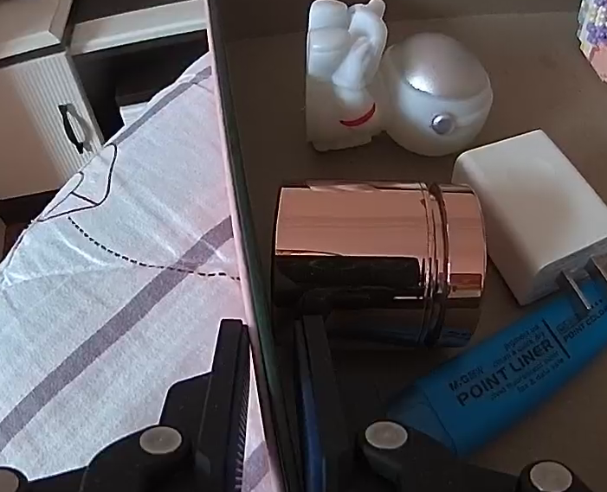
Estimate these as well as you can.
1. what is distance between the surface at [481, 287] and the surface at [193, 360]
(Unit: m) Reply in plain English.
distance from the surface at [481, 287] to the surface at [193, 360] is roughly 0.09 meters
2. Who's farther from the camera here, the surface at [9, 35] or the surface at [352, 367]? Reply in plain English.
Between the surface at [9, 35] and the surface at [352, 367], the one lying at greater depth is the surface at [9, 35].
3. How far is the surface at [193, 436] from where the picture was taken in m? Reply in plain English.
Seen from the camera, the surface at [193, 436] lies at a depth of 0.08 meters.
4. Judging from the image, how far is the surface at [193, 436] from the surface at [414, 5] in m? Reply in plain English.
Taking depth into account, the surface at [193, 436] and the surface at [414, 5] are 0.23 meters apart.
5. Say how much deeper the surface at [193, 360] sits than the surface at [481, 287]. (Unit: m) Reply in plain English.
With the surface at [481, 287] set to zero depth, the surface at [193, 360] sits at 0.03 meters.
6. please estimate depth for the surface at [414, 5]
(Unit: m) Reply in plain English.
The photo places the surface at [414, 5] at a depth of 0.24 meters.
